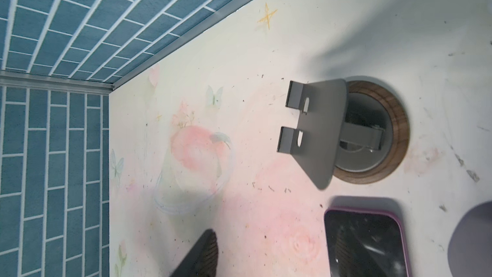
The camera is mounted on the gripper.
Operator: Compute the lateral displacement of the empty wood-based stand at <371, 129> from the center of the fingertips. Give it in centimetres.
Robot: Taken left-right from the claw, the empty wood-based stand at <371, 129> is located 8.6 centimetres right.
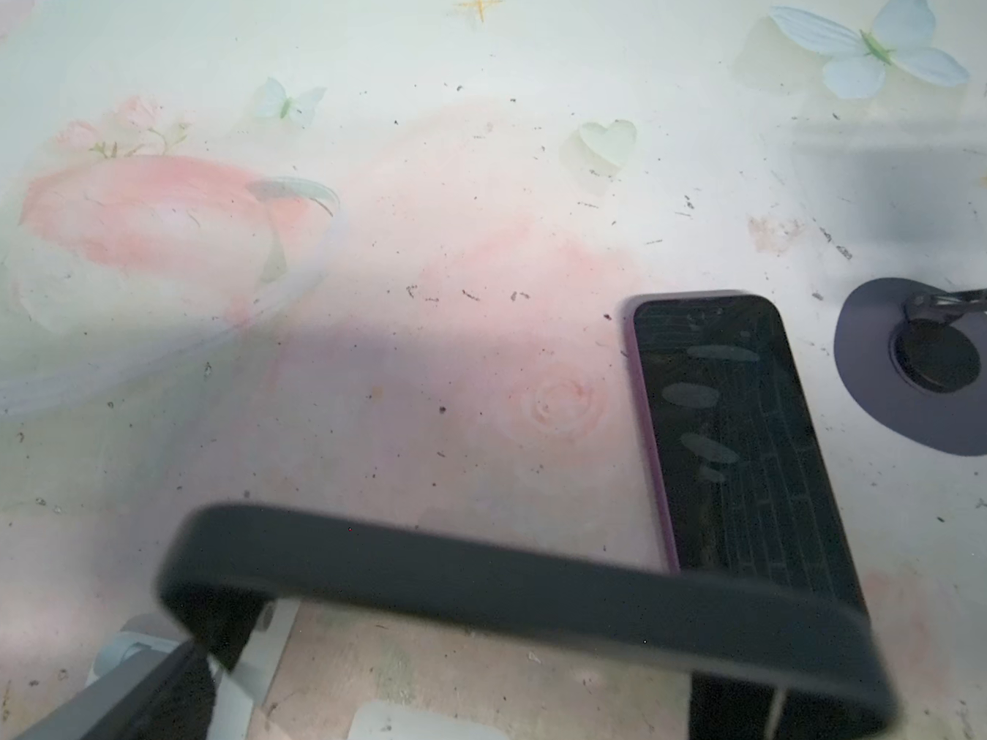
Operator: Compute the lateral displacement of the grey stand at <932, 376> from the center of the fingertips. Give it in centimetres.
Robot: Taken left-right from the claw, the grey stand at <932, 376> is located 23.8 centimetres right.
